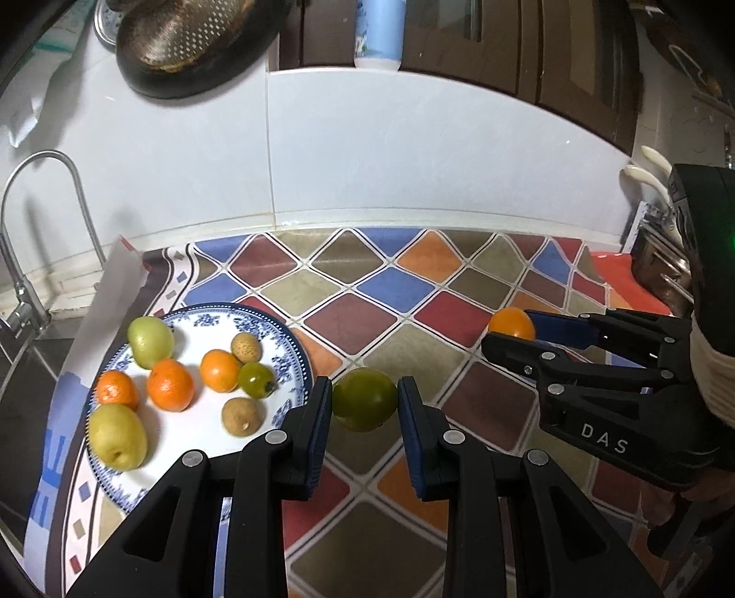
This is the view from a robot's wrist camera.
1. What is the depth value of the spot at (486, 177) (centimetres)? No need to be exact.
34 centimetres
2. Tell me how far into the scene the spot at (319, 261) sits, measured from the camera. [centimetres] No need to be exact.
35 centimetres
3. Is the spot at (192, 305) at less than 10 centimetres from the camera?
no
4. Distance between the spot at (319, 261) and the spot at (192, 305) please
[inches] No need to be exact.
7 inches
